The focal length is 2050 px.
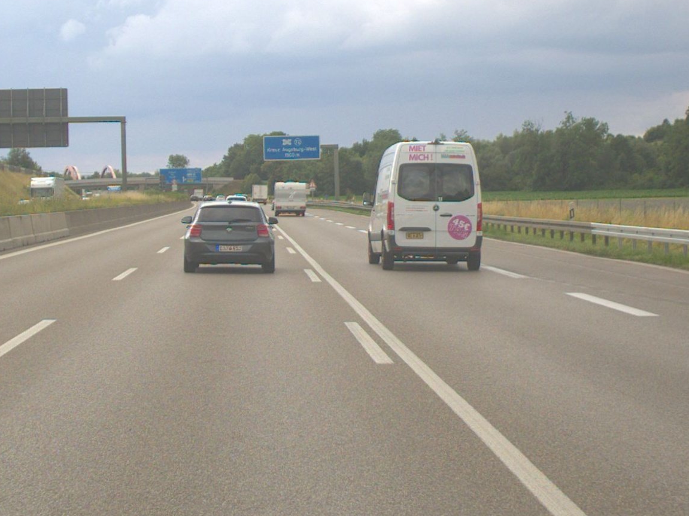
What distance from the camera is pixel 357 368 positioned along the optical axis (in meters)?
19.0

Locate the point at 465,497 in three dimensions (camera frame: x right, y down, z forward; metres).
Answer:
(0.64, 1.26, 10.91)

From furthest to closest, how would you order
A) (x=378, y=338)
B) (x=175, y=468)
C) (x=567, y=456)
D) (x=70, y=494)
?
(x=378, y=338) > (x=567, y=456) > (x=175, y=468) > (x=70, y=494)

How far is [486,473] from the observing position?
1175cm

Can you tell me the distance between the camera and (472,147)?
40.5 meters

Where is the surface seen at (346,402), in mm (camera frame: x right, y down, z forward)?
(19, 1104, 15743)

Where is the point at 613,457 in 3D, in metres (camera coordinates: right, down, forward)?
(1.65, 1.21, 12.66)

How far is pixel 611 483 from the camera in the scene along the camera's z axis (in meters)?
11.4

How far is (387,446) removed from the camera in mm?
12877

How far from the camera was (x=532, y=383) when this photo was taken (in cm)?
1777

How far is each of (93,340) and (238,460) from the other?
10.2 m

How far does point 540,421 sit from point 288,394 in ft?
7.98

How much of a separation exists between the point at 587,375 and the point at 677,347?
12.4 ft

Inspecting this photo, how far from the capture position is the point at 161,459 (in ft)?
39.9

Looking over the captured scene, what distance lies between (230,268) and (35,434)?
2523 centimetres

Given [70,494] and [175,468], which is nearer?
[70,494]

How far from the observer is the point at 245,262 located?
124ft

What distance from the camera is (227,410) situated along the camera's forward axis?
15.1 m

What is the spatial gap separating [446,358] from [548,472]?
842cm

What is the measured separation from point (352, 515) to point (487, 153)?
30.6 metres

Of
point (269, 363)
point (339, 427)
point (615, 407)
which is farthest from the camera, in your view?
point (269, 363)

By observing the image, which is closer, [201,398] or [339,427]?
[339,427]
